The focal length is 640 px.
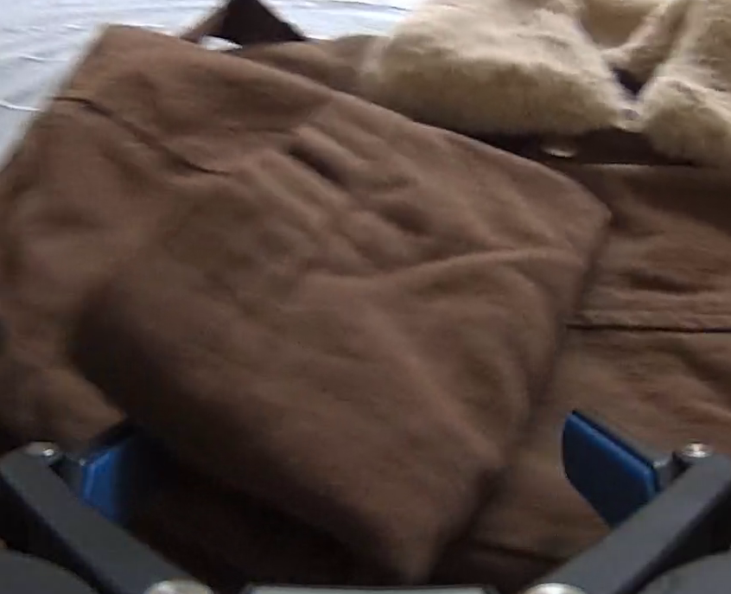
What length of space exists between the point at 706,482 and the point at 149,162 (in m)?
0.25

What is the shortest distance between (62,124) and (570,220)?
0.23 metres

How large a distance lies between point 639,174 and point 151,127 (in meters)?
0.22

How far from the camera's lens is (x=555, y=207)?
22.3cm

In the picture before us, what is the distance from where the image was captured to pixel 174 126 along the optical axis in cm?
28.0

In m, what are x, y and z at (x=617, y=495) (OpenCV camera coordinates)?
(0.045, 0.036, 0.105)

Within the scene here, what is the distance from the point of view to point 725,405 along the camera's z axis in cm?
17.6

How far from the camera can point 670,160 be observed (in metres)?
0.25

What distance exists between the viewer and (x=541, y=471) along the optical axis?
161 millimetres

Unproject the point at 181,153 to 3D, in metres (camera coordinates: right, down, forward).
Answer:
(-0.081, -0.063, 0.270)

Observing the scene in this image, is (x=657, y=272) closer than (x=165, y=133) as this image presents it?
Yes

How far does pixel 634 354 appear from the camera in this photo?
0.633 feet

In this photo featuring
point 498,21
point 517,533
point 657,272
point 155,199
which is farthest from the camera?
point 498,21

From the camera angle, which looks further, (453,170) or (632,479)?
(453,170)

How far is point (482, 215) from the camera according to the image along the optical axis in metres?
0.21

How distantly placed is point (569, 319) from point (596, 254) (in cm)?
3.5

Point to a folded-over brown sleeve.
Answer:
[341,293]

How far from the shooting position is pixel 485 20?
30.0 centimetres
